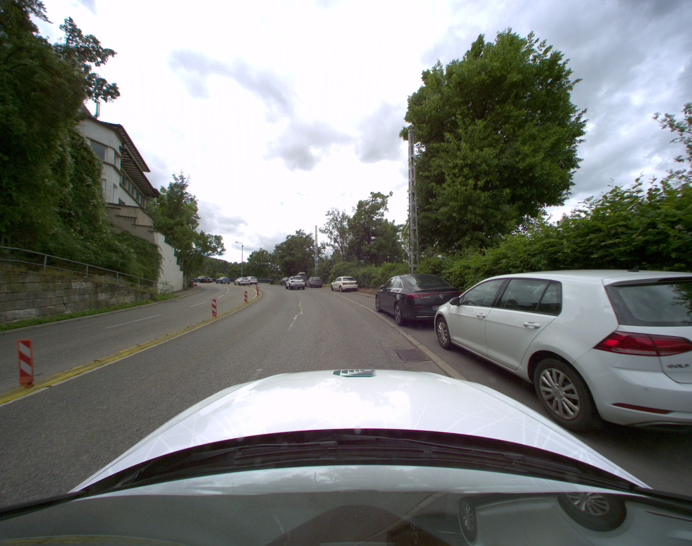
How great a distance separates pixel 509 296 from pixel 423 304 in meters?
3.31

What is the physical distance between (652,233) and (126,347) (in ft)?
31.6

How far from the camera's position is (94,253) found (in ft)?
48.1

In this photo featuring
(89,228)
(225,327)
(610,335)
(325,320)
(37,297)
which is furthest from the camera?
(89,228)

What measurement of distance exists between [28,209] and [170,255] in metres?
14.6

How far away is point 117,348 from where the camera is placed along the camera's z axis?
5882mm

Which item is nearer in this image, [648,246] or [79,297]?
[648,246]

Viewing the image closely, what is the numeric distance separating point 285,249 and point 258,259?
2330 centimetres

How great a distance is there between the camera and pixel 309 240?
43307 mm

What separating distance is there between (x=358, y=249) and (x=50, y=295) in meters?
22.6

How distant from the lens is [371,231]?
2916cm

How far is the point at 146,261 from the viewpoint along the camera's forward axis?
65.1ft

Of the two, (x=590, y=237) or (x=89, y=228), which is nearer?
(x=590, y=237)

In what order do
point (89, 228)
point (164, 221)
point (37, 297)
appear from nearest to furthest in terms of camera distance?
point (37, 297) < point (89, 228) < point (164, 221)

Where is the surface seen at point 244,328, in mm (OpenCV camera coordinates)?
(-3208, 1700, 7806)

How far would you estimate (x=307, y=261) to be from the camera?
44.6m

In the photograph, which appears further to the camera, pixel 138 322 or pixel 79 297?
pixel 79 297

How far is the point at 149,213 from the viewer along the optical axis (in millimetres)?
25784

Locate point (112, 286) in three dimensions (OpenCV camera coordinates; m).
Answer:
(-12.71, 0.81, 13.83)

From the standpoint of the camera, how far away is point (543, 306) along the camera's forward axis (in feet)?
8.92

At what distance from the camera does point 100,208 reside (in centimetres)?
1595

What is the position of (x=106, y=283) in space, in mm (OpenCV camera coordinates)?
(-12652, 618, 13393)

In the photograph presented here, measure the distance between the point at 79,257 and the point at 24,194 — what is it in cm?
403
